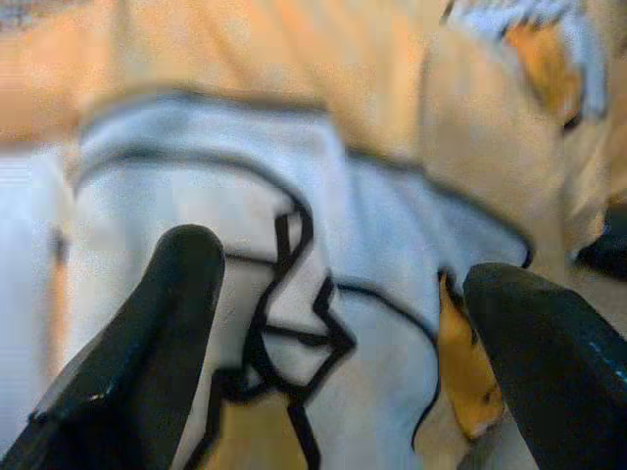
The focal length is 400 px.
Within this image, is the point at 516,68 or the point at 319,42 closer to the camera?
the point at 319,42

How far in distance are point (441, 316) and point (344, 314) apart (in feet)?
0.223

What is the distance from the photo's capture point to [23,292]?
0.124 metres

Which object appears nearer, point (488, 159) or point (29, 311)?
point (29, 311)

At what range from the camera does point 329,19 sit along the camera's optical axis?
0.629ft

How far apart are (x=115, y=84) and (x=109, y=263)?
80 mm

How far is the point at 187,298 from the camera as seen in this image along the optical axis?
0.077m

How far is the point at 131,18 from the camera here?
176mm

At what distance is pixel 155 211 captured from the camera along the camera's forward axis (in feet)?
0.447

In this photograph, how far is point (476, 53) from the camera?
207mm

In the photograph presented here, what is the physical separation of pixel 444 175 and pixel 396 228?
40 millimetres

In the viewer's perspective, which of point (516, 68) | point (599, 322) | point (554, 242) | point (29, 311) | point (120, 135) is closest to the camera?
point (599, 322)

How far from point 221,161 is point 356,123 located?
0.064 m

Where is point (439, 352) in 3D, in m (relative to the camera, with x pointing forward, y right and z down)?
(0.197, 0.060, 0.058)

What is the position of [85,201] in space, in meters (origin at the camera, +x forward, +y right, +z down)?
(0.137, -0.080, -0.012)

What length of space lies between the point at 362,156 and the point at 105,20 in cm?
13.0

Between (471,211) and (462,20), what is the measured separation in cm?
21.2

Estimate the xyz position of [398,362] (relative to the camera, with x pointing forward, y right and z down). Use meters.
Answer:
(0.170, 0.035, 0.054)

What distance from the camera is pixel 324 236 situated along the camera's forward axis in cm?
15.9

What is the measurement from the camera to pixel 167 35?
6.87 inches

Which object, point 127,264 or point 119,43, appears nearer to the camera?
point 127,264

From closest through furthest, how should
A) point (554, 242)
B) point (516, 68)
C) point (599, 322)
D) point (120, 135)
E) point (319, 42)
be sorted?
point (599, 322) < point (120, 135) < point (319, 42) < point (554, 242) < point (516, 68)

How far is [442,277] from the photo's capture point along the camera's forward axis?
0.642 ft
